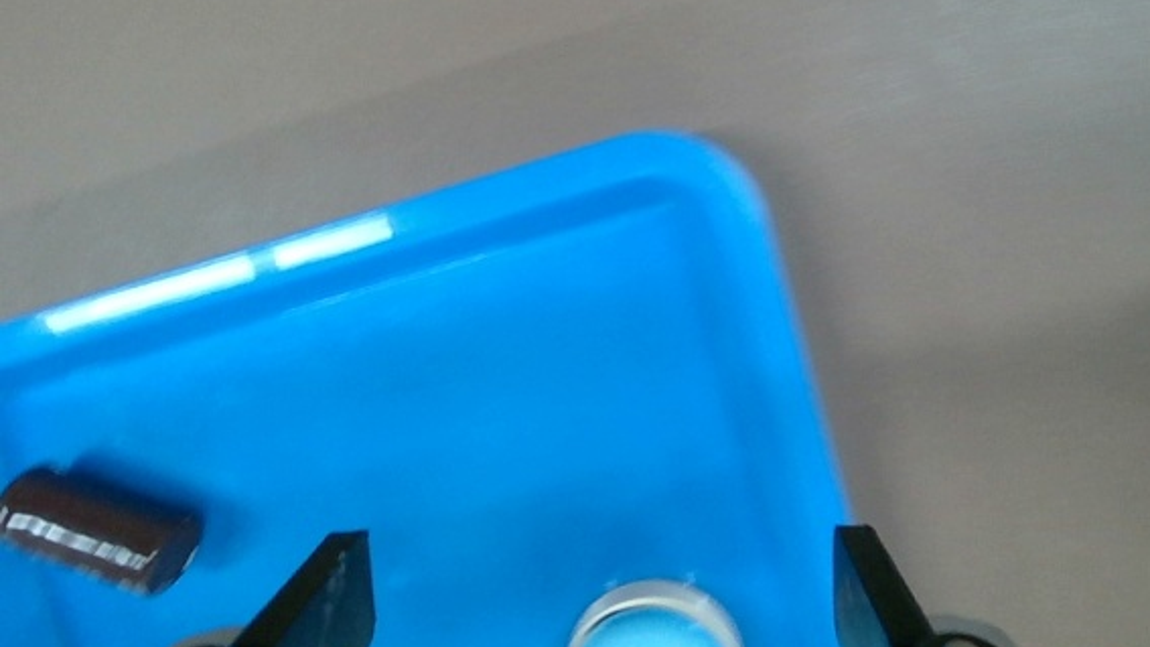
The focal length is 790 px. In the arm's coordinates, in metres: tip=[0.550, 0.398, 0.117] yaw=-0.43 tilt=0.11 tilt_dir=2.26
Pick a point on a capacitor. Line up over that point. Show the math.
Capacitor: at (128, 538)
Where the gripper would land: (654, 401)
Error right in the picture ≈ -0.188 m
Error up in the picture ≈ -0.046 m
Picture right, in the arm's axes = (cos(yaw), sin(yaw)) = (cos(-0.43), sin(-0.43)) = (0.909, -0.417)
Picture up, in the arm's axes = (-sin(yaw), cos(yaw)) = (0.417, 0.909)
Move = error right * picture right + error up * picture up = -0.188 * (0.909, -0.417) + (-0.046) * (0.417, 0.909) = (-0.190, 0.037) m
New position = tip + move = (0.550, 0.398) + (-0.190, 0.037) = (0.360, 0.435) m
Length of the move = sqrt((-0.190)^2 + 0.037^2) = 0.194 m
Already lined up (within 0.02 m)? 0.194 >= 0.02, so no
